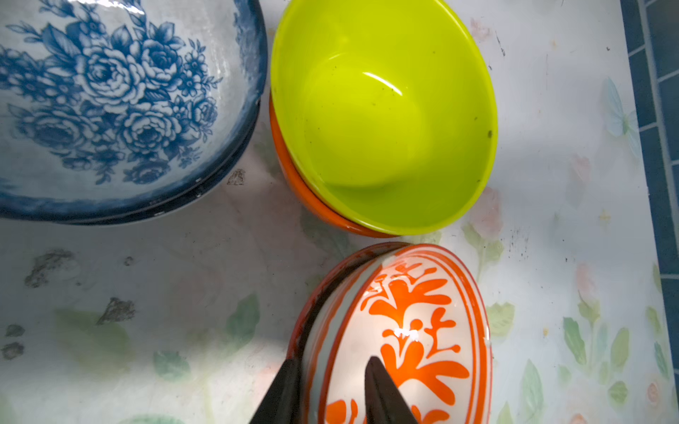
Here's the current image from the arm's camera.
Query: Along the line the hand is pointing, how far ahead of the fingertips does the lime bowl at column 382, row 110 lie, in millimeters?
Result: 97 mm
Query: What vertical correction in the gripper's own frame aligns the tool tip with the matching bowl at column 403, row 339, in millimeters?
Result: Down 30 mm
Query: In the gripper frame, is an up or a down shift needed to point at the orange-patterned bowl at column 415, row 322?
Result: Down
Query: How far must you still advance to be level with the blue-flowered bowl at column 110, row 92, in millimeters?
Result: 69 mm
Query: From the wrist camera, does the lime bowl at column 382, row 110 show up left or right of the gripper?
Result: Right
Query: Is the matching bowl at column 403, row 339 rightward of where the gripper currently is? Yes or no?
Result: Yes
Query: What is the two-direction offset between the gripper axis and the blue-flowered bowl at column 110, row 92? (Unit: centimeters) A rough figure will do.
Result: Left 11 cm, then up 9 cm
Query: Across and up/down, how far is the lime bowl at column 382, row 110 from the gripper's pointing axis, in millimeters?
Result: Right 31 mm, then up 82 mm
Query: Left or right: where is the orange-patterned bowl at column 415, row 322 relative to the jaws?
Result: Right
